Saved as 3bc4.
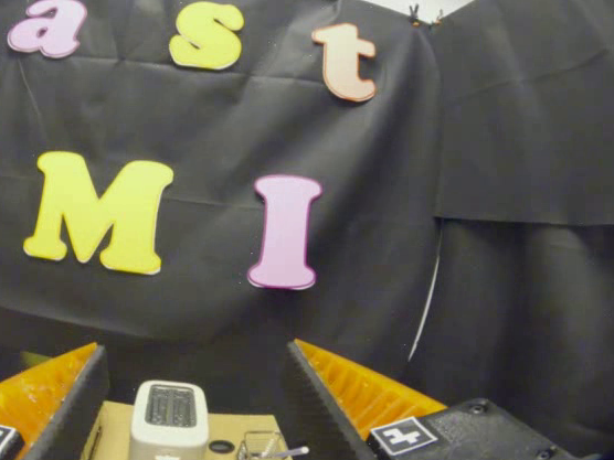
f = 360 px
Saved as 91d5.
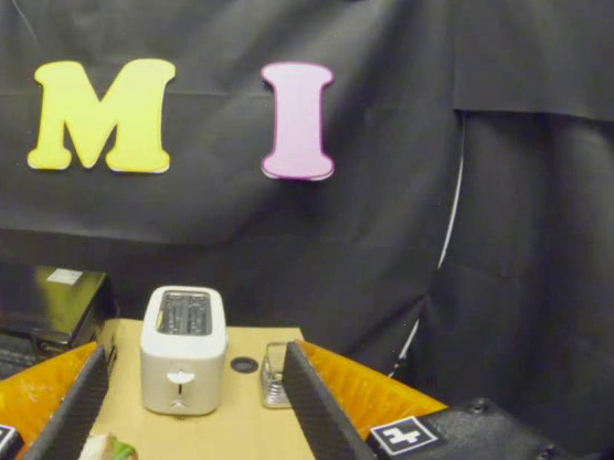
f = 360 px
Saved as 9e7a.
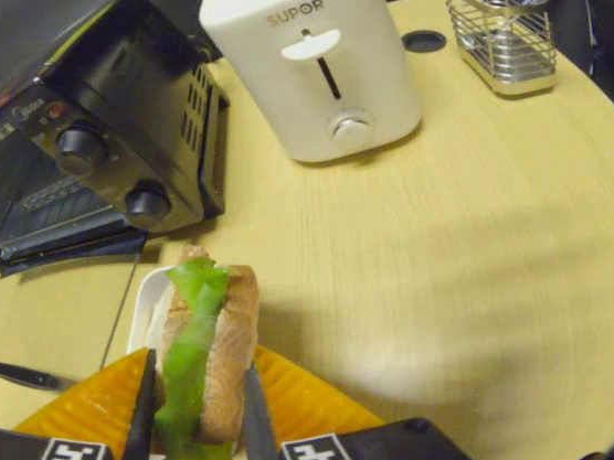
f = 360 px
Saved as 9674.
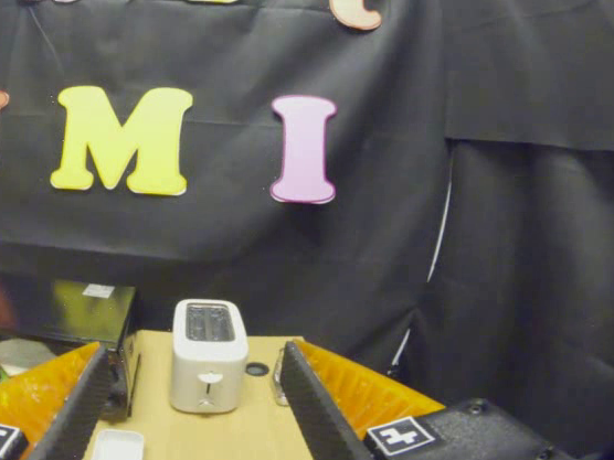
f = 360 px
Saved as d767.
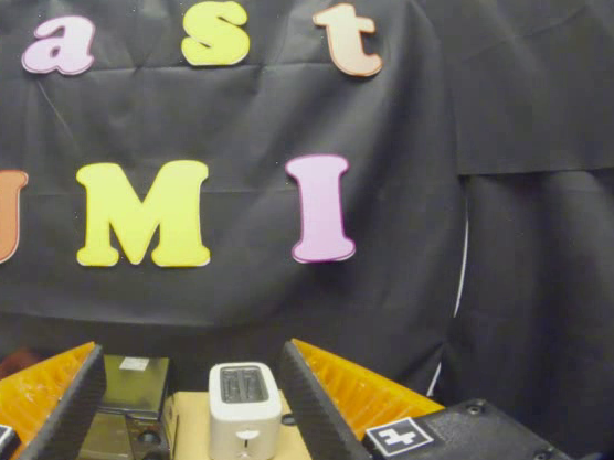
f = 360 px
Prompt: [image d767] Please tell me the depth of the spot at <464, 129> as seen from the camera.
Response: Around 0.955 meters

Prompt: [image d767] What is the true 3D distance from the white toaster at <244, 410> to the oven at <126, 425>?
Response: Around 0.193 meters

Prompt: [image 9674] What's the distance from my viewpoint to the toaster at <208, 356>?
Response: Around 0.497 meters

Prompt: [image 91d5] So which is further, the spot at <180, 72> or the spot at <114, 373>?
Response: The spot at <180, 72>

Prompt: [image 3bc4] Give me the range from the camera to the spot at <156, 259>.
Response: Around 0.762 meters

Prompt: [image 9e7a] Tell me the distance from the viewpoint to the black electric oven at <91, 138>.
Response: Around 0.180 meters

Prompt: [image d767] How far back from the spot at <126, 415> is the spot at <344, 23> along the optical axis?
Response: Around 0.500 meters

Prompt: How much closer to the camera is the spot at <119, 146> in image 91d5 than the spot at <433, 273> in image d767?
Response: 0.320 meters

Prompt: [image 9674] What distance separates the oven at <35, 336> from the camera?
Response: Around 0.360 meters

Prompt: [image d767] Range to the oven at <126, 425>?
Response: Around 0.416 meters

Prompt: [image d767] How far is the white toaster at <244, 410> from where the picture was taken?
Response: Around 0.517 meters

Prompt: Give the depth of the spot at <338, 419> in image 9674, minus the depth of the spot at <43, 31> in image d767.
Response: -0.564 meters

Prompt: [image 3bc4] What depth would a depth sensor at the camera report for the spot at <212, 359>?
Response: Around 0.802 meters

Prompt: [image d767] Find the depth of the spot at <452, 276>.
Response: Around 1.018 meters

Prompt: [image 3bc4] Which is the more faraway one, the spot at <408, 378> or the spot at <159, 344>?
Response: The spot at <408, 378>

